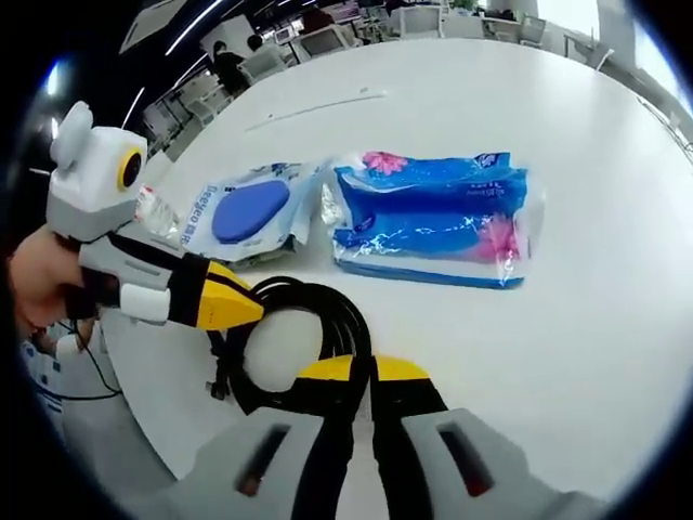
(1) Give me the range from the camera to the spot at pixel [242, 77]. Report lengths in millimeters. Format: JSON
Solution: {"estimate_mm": 2149}
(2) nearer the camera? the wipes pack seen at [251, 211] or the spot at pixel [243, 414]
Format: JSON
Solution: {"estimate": "spot at pixel [243, 414]"}
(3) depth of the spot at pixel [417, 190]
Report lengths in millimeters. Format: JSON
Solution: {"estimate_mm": 134}
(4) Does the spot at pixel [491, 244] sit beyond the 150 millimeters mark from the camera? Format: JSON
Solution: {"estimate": false}
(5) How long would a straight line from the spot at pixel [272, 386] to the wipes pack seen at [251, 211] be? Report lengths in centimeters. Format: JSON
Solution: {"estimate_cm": 15.9}
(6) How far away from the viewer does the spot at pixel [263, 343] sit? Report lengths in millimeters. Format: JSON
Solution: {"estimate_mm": 146}
